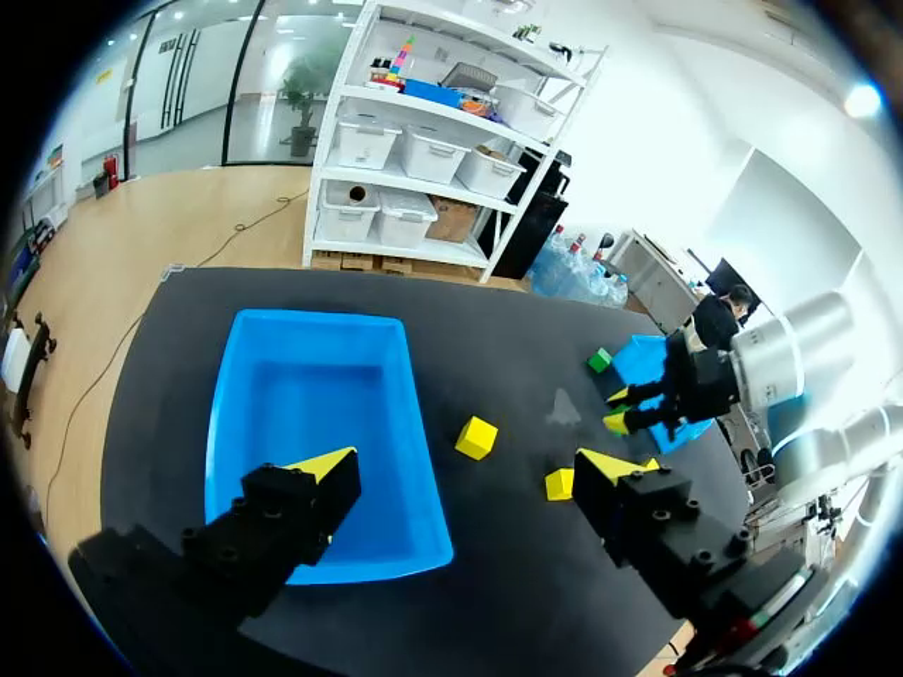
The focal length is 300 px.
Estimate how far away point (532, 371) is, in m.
0.432
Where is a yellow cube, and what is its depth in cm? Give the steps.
Position in the image: (477, 436)
Edge pixels: (468, 454), (486, 422)
Span in the image = sqrt((486 - 468)^2 + (454 - 422)^2) = 37 px
Physical span ≈ 3.8 cm
Distance from the camera = focal length * physical span / span in the image = 300 * 3.8 / 37 = 30.8 cm
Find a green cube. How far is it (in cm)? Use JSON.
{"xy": [600, 360], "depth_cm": 48.9}
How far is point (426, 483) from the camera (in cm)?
20.1
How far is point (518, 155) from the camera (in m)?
1.623
